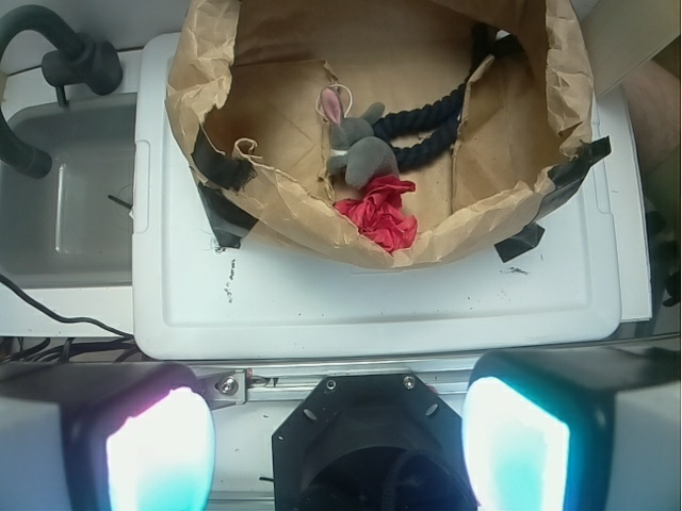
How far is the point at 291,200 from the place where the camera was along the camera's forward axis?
0.181m

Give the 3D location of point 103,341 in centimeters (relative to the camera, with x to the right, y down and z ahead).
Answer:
(-20.5, 7.5, 31.7)

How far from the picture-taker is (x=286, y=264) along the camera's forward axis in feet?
0.966

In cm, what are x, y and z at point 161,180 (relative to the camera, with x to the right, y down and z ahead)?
(-14.3, -7.1, 30.4)

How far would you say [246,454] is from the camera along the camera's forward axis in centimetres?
28.9

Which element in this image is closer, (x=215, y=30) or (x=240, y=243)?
(x=215, y=30)

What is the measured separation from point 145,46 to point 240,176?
243 millimetres

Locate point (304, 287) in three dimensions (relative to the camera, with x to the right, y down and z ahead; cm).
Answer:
(-1.6, 2.3, 29.2)

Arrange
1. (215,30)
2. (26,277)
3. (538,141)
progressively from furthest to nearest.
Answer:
(26,277) > (538,141) > (215,30)

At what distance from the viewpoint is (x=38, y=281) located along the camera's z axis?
0.335 m

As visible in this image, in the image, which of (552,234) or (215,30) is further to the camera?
(552,234)

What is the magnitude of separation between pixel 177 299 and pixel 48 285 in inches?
6.18

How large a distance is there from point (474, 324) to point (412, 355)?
0.057m

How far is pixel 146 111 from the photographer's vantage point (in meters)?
0.309

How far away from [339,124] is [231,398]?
233 mm

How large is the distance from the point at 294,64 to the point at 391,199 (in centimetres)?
15.0

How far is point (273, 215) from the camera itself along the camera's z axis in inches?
7.44

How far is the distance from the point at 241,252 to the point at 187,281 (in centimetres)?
5.2

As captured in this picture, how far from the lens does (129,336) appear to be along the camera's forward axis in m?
0.315

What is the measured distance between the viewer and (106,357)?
0.318 meters

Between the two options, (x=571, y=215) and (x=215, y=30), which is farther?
(x=571, y=215)

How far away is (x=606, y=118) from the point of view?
0.295m

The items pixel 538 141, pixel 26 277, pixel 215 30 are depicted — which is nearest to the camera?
pixel 215 30
